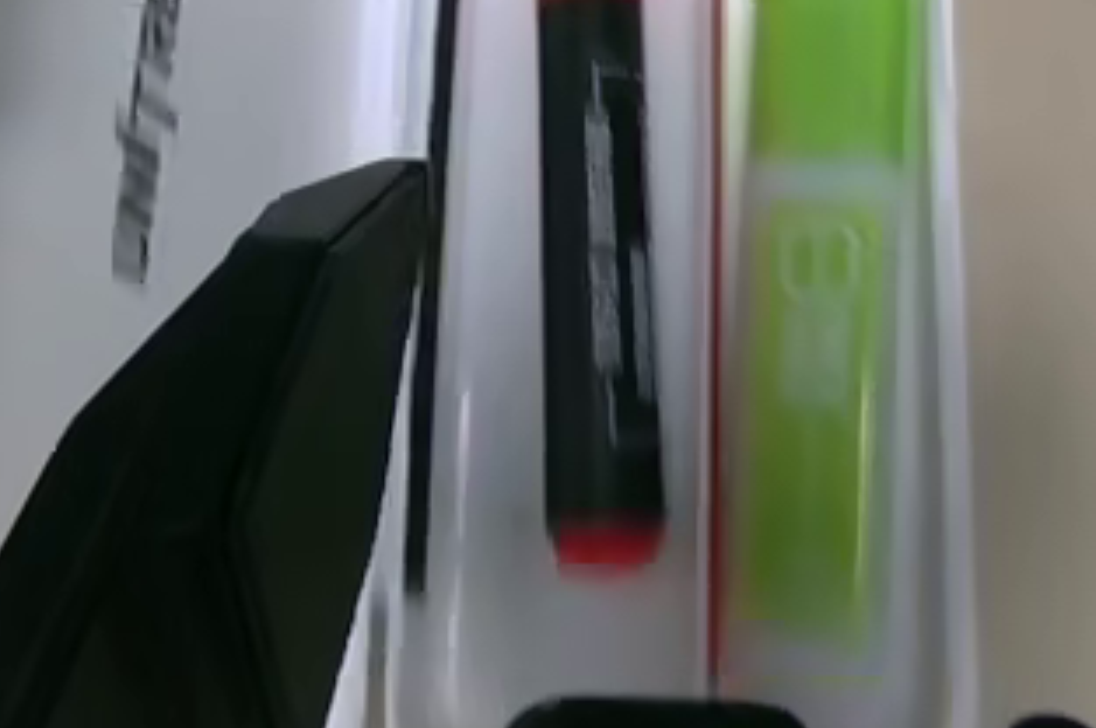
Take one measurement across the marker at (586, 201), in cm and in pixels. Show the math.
Physical size ≈ 1.6 cm
Opposite edges: (543, 202), (645, 200)
Apparent size = √((645 - 543)² + (202 - 200)²) = 102 px
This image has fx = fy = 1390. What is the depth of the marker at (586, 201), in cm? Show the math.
Distance from the camera = focal length × physical size / apparent size = 1390 × 1.6 / 102 = 21.8 cm
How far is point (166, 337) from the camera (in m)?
0.091
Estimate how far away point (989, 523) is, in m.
0.210
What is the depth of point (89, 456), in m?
0.081
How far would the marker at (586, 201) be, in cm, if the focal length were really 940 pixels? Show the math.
Distance from the camera = focal length × physical size / apparent size = 940 × 1.6 / 102 = 14.7 cm
